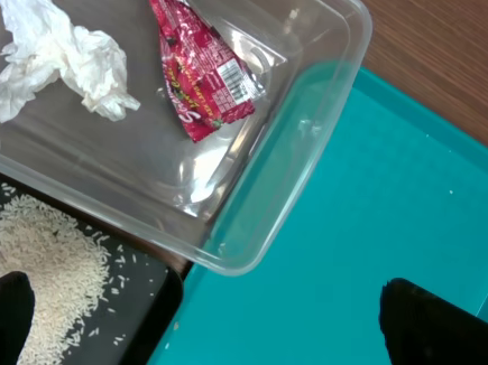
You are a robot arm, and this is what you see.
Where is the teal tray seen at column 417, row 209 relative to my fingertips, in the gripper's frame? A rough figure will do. Shift 0.20 metres to the right, 0.12 metres down and 0.23 metres forward.
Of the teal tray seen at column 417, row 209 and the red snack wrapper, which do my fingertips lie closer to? The nearer one: the red snack wrapper.
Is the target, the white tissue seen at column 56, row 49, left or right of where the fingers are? Left, as far as I can tell.
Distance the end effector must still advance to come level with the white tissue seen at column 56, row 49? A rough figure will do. Approx. 0.18 metres.
